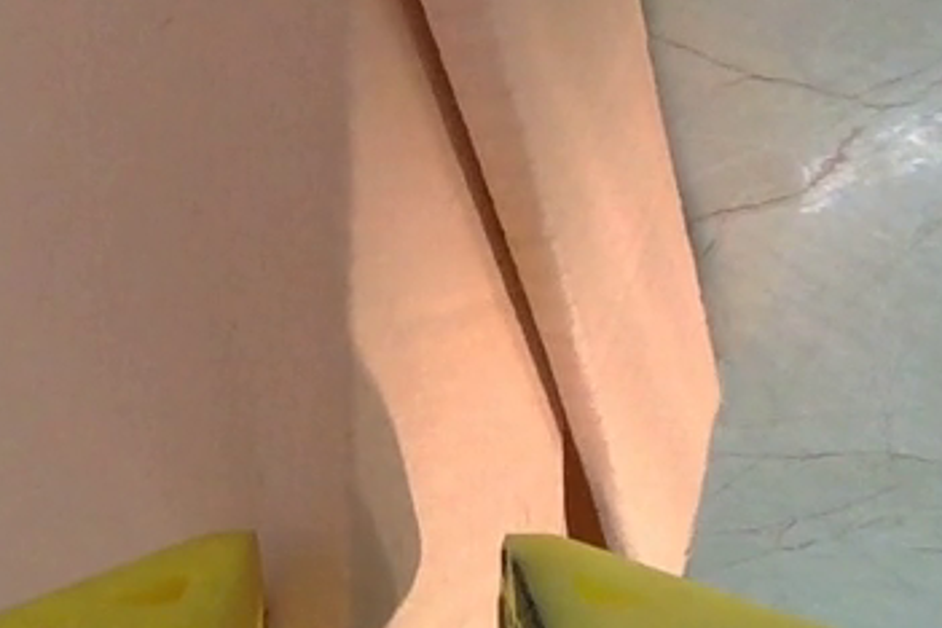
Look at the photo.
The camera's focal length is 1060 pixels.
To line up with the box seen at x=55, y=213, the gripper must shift left.
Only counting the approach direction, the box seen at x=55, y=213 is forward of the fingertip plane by 2.7 centimetres.
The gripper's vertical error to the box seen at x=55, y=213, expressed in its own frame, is 2.3 centimetres up.
